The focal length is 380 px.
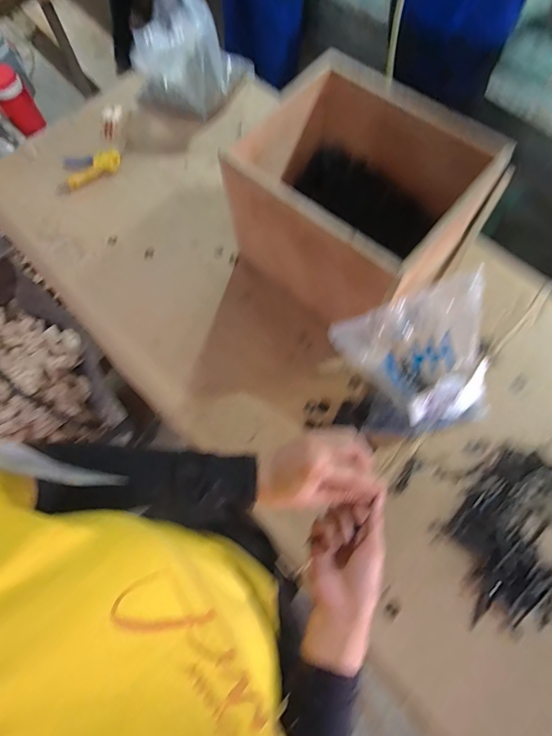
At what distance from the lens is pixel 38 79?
6.847 feet

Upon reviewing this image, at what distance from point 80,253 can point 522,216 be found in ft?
5.14

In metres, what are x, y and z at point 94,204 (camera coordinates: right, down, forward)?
(-0.393, -0.354, 0.815)

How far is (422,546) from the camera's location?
0.57m

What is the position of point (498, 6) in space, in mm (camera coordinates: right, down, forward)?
(406, -658, 688)

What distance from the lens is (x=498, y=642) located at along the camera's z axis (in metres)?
0.52

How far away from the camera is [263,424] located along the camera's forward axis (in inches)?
25.06

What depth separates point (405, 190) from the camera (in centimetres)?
64.7

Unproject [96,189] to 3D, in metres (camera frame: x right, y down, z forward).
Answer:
(-0.395, -0.392, 0.830)

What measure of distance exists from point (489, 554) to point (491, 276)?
511 millimetres

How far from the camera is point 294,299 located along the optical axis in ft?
2.33

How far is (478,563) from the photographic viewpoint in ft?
1.82

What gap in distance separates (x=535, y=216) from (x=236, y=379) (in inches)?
56.65

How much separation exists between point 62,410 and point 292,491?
1.27m

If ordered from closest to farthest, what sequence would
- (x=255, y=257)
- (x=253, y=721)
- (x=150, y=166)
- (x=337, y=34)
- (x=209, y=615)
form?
(x=253, y=721), (x=209, y=615), (x=255, y=257), (x=150, y=166), (x=337, y=34)

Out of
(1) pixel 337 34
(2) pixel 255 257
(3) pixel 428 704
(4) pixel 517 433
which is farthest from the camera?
(1) pixel 337 34

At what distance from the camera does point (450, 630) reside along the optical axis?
522 mm

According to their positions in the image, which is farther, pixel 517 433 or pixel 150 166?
pixel 150 166

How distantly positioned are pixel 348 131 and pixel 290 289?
0.951 feet

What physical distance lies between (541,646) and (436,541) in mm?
179

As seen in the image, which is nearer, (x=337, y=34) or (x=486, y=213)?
(x=486, y=213)

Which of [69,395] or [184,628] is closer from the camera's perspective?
[184,628]

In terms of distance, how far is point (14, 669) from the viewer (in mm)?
151
